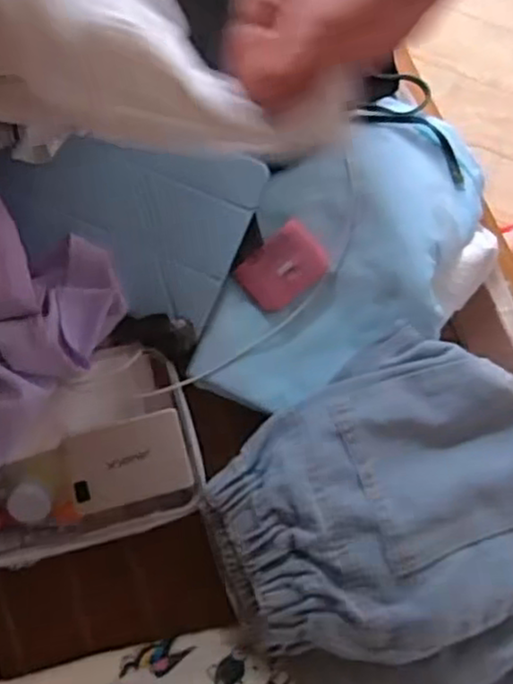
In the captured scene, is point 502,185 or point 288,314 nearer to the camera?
point 288,314

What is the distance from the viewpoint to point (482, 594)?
57.6 centimetres

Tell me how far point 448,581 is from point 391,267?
249 millimetres

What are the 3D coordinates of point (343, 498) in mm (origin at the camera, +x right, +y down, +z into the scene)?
(64, 119, 571)

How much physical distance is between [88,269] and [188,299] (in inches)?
3.82

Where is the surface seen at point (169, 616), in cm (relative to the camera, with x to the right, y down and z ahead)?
(-8.3, 24.2, 64.4)

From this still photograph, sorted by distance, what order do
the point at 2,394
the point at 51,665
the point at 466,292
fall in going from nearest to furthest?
1. the point at 2,394
2. the point at 51,665
3. the point at 466,292

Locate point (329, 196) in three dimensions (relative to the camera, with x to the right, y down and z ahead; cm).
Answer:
(6.5, -13.7, 63.1)

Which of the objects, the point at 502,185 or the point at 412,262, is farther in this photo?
the point at 502,185

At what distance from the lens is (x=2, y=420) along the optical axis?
0.577 m

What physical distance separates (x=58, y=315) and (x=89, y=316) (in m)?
0.027

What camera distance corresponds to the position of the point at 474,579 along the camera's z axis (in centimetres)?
57.4

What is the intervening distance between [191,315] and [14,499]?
0.223m

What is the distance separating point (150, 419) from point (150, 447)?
0.023 m

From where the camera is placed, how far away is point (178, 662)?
605mm

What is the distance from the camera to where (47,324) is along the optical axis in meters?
0.579

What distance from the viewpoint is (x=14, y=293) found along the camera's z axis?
58.5cm

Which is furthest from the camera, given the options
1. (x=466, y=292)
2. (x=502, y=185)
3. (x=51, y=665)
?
(x=502, y=185)

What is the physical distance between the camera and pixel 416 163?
64.7 centimetres

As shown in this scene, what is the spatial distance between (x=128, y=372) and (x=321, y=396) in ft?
0.548

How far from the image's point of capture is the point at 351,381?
23.50 inches

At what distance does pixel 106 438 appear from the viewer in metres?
0.586

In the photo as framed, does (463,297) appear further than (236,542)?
Yes
